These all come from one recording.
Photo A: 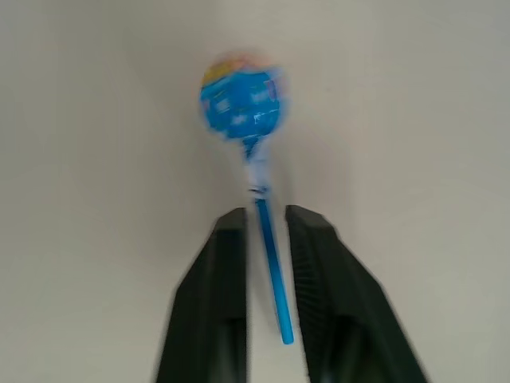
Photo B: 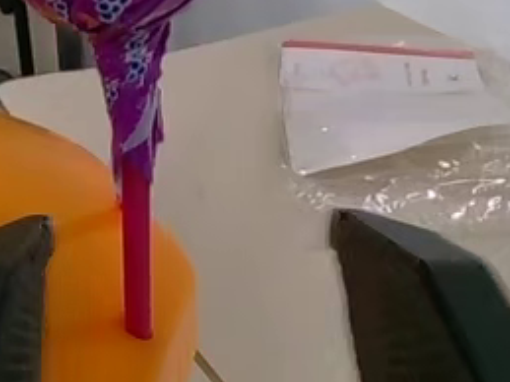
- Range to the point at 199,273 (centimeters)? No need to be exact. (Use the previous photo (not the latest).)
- Somewhere near 7 centimeters.
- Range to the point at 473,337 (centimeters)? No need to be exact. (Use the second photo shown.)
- Somewhere near 7 centimeters.
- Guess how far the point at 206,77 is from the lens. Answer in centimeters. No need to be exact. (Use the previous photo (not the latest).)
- I'd estimate 9 centimeters.
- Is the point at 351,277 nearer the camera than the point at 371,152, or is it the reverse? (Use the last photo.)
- That's the point at 351,277.
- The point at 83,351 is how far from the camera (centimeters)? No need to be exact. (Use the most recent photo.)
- Roughly 11 centimeters.
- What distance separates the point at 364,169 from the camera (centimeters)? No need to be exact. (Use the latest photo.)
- 51 centimeters.
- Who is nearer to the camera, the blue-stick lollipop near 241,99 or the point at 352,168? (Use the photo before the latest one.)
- The closer one is the blue-stick lollipop near 241,99.
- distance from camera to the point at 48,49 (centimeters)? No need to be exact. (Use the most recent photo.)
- 101 centimeters, roughly.
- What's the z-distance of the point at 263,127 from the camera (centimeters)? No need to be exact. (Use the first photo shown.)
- I'd estimate 9 centimeters.
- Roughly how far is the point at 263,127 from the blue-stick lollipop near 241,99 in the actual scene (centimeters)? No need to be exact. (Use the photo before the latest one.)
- Approximately 1 centimeter.
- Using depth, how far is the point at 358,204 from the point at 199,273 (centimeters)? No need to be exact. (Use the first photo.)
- Roughly 6 centimeters in a straight line.
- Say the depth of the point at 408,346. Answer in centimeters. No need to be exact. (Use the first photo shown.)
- I'd estimate 6 centimeters.
